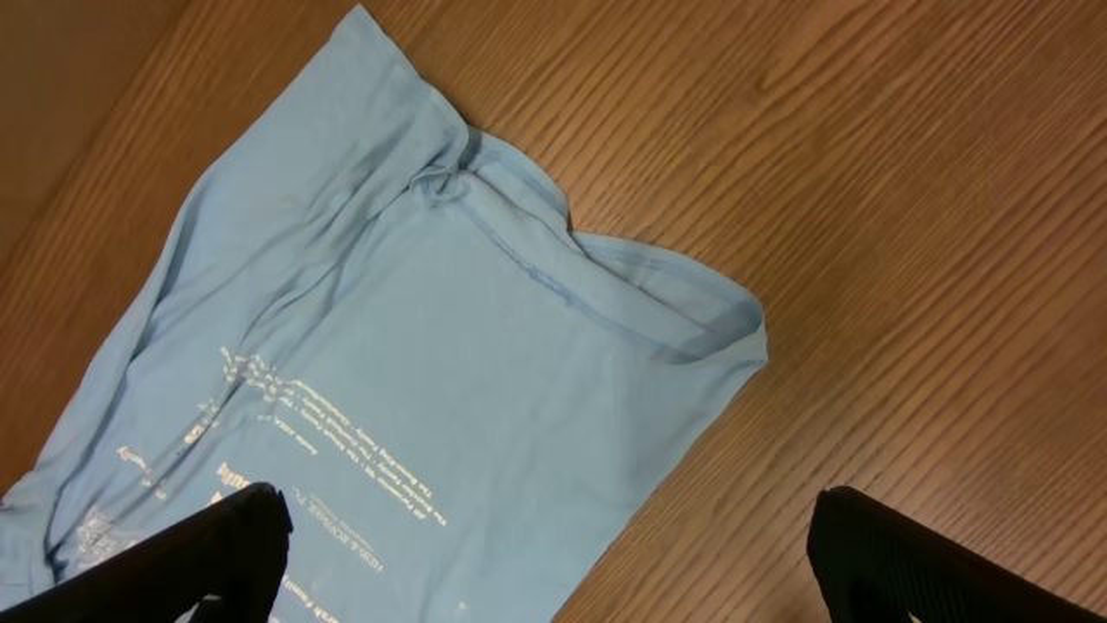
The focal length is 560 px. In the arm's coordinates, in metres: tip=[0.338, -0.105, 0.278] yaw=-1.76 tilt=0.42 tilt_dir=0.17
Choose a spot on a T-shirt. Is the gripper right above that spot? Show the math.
T-shirt: pixel (390, 348)
Going straight down, the gripper lands at: (615, 346)
Error right in the picture ≈ -0.164 m
Error up in the picture ≈ -0.007 m
Picture right, in the arm's axes = (cos(yaw), sin(yaw)) = (cos(-1.76), sin(-1.76)) = (-0.188, -0.982)
Picture up, in the arm's axes = (-sin(yaw), cos(yaw)) = (0.982, -0.188)
Move = error right × picture right + error up × picture up = -0.164 × (-0.188, -0.982) + (-0.007) × (0.982, -0.188) = (0.024, 0.162) m
Target = tip + move = (0.338, -0.105) + (0.024, 0.162) = (0.362, 0.057) m
Distance to move = √(0.024² + 0.162²) = 0.164 m
Lined up (within 0.02 m)? 0.164 ≥ 0.02, so no
